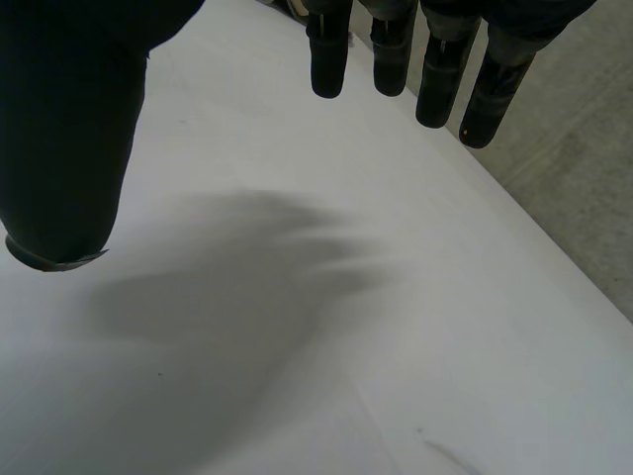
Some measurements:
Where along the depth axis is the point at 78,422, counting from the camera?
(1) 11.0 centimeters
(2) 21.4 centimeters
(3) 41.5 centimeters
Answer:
(1)
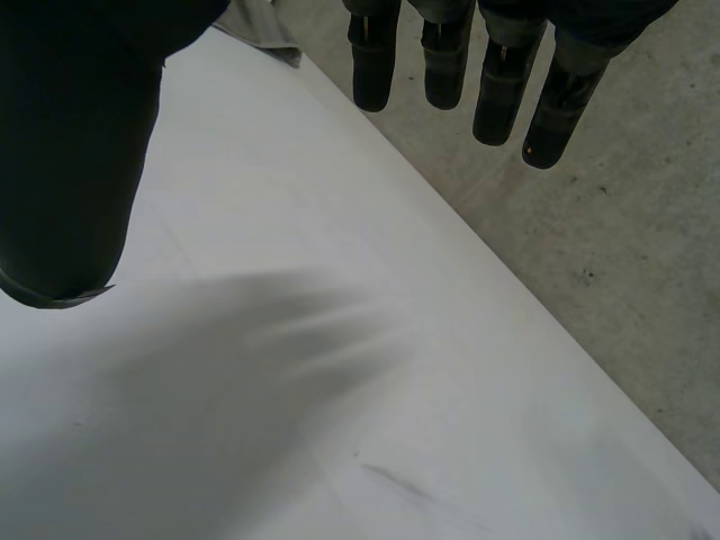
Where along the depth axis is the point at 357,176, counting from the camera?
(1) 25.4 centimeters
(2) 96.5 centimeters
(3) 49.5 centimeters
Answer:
(3)
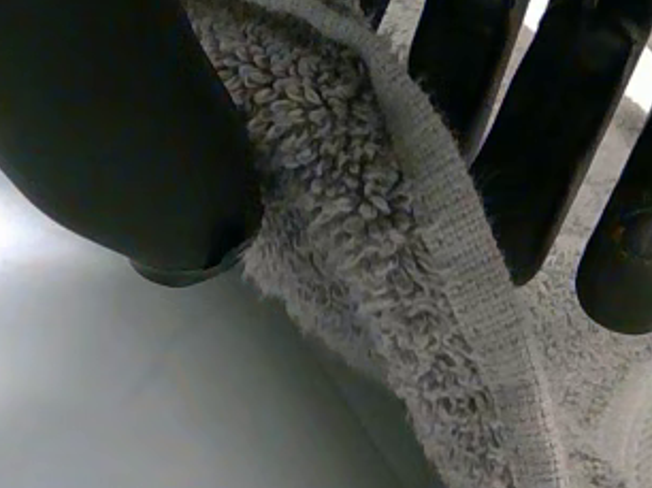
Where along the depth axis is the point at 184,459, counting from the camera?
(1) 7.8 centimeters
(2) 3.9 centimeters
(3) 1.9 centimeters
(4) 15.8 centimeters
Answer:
(4)
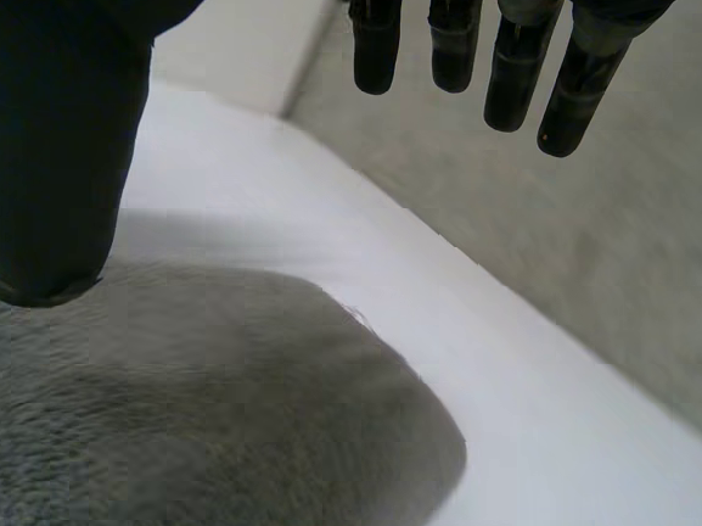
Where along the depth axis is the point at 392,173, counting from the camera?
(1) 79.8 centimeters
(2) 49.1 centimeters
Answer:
(1)
